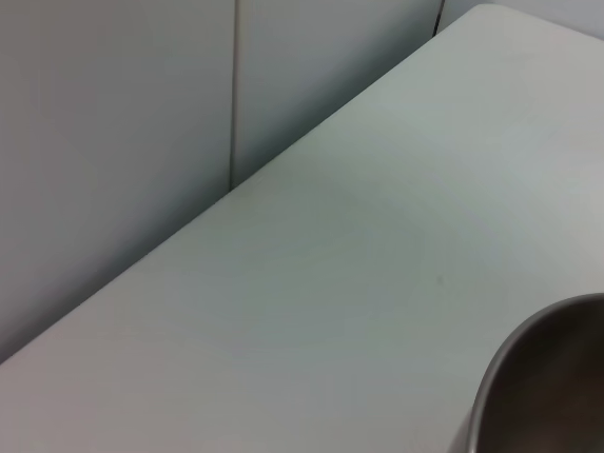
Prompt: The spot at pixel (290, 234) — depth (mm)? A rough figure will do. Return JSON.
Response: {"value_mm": 405}

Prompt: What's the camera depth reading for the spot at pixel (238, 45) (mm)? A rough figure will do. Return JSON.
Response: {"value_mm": 389}

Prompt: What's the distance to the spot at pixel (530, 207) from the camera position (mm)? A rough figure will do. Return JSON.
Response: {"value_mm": 446}

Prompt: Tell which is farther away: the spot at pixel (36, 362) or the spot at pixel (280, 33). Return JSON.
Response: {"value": "spot at pixel (280, 33)"}

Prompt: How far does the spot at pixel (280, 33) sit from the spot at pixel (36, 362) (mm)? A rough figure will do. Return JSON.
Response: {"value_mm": 253}

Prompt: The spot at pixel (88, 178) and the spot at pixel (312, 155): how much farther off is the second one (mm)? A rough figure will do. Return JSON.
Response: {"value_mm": 140}

